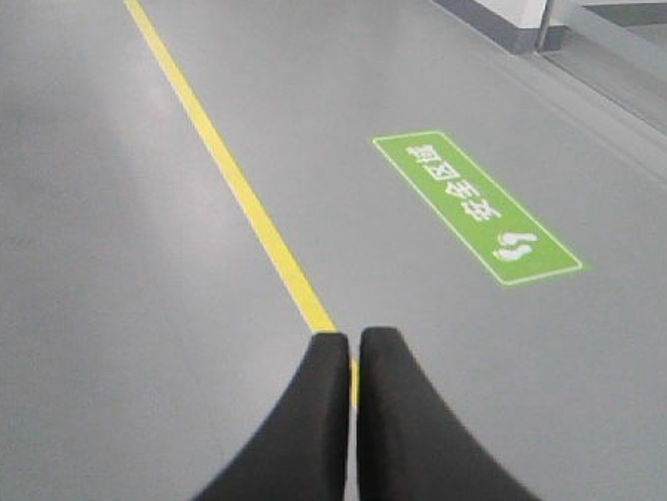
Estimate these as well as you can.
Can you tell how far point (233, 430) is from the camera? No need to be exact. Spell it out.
one hundred thirty-four centimetres

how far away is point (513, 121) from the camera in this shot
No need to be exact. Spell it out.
two hundred fifty-two centimetres

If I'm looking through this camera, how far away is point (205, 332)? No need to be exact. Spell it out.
one hundred fifty-three centimetres

